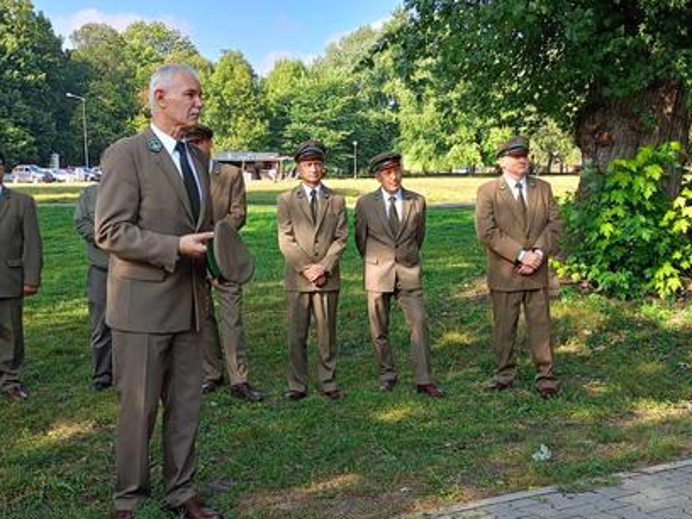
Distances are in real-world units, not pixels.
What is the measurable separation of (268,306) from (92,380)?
405cm

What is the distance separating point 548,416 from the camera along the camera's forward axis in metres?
6.34

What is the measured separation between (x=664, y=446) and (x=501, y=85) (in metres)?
7.76

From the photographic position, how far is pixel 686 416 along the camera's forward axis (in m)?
6.26

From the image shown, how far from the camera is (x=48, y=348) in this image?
9.13 m

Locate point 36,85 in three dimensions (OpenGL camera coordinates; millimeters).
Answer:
(-29491, 16533, -80255)

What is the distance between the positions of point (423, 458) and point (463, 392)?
1.78 metres

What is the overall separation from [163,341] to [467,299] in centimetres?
768

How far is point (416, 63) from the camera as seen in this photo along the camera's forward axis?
38.1 ft

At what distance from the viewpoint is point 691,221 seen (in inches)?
410

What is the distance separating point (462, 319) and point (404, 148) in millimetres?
59120

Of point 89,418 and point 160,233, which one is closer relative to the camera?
point 160,233

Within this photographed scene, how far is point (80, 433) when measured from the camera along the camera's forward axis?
20.4ft

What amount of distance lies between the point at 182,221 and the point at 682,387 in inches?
187

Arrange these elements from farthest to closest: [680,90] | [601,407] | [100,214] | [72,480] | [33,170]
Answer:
[33,170], [680,90], [601,407], [72,480], [100,214]

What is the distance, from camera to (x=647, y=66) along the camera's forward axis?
33.4 feet

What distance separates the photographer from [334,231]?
719 centimetres

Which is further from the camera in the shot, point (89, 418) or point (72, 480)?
point (89, 418)

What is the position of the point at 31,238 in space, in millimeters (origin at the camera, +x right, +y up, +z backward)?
(-2747, 182, -7316)

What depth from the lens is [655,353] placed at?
8422 mm

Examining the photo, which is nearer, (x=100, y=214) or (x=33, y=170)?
(x=100, y=214)

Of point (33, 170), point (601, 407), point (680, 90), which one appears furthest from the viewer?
point (33, 170)

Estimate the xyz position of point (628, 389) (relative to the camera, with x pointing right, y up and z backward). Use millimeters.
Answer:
(2425, -1115, -7090)
